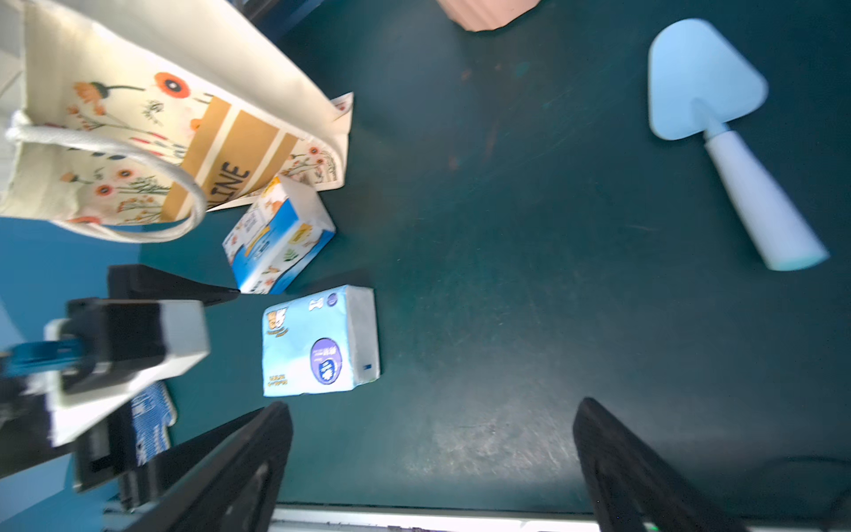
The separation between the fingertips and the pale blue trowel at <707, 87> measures 32.9cm.
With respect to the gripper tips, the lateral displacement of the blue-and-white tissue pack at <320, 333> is 11.8cm left.
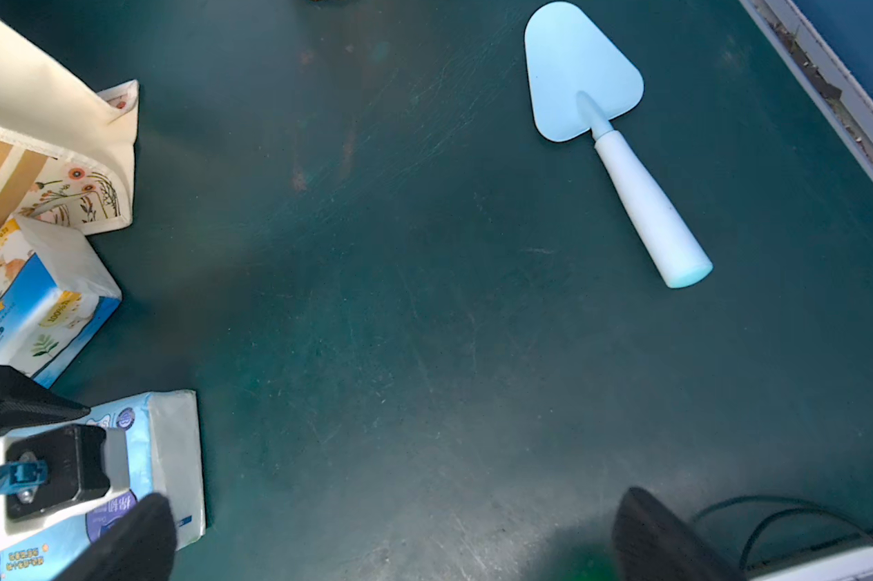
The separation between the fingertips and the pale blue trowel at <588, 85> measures 32.1cm.
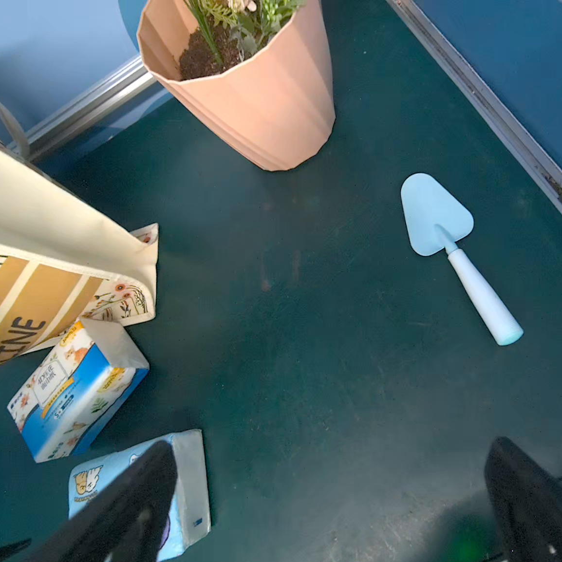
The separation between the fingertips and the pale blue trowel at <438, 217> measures 34.0cm.
